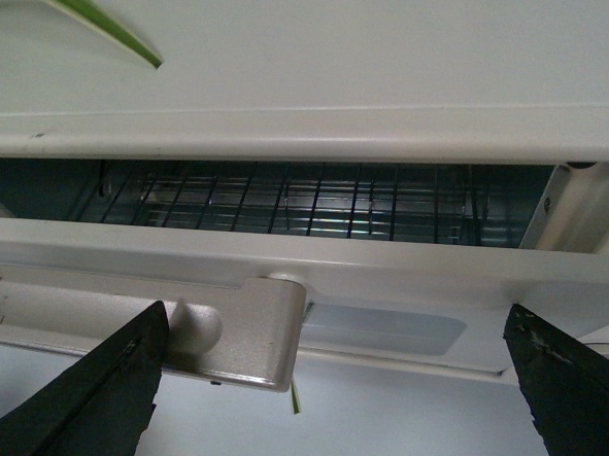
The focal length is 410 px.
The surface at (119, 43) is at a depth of 129 mm.
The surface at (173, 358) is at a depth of 98 mm.
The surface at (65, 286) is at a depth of 118 mm.
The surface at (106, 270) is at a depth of 124 mm.
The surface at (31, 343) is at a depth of 112 mm.
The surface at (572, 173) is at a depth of 107 mm.
